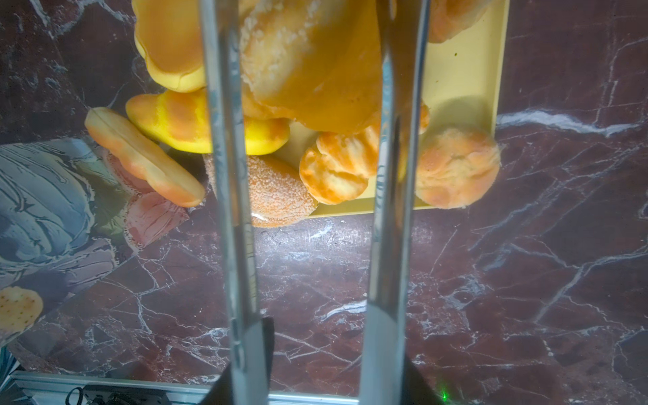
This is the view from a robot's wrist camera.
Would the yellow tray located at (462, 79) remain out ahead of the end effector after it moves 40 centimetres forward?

no

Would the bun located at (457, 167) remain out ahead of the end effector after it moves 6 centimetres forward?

yes

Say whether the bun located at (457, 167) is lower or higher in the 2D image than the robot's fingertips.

higher

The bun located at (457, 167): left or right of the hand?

right

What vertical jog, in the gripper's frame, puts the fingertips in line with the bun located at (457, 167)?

2.9 centimetres up

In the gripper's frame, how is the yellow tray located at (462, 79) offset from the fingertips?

11.7 centimetres to the right; 8.7 centimetres up; 14.8 centimetres forward

